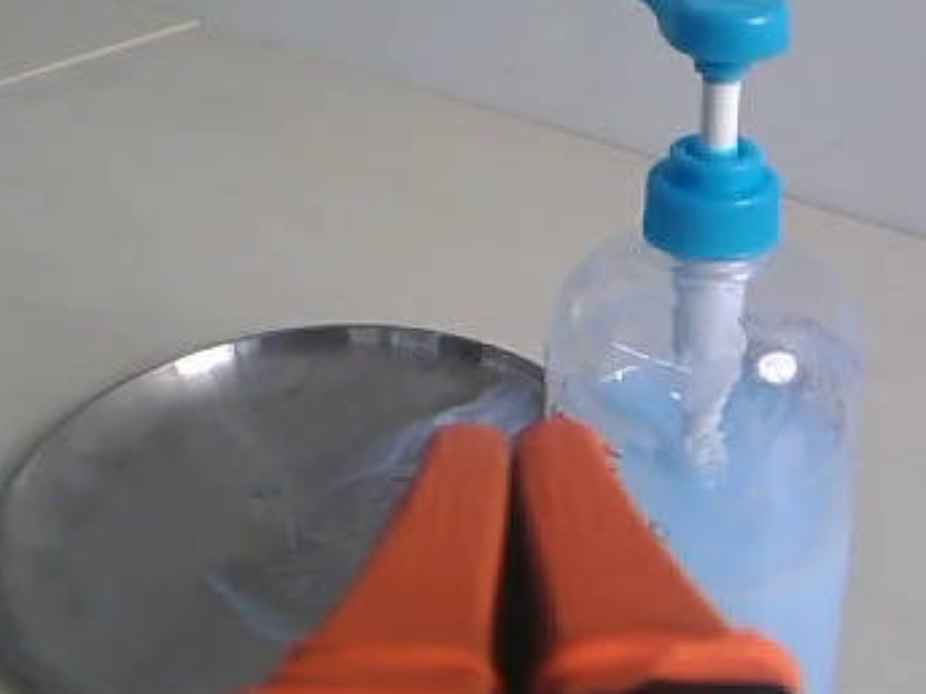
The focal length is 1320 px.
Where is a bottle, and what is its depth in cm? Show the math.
Pixel: (703, 342)
Endpoints: (553, 326), (857, 342)
Apparent span = sqrt((857 - 553)**2 + (342 - 326)**2) = 304 px
Actual span ~ 8.6 cm
Distance = focal length * actual span / apparent span = 1320 * 8.6 / 304 = 37.3 cm
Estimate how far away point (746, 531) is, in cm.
34.1
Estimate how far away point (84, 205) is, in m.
0.817
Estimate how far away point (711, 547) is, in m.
0.343
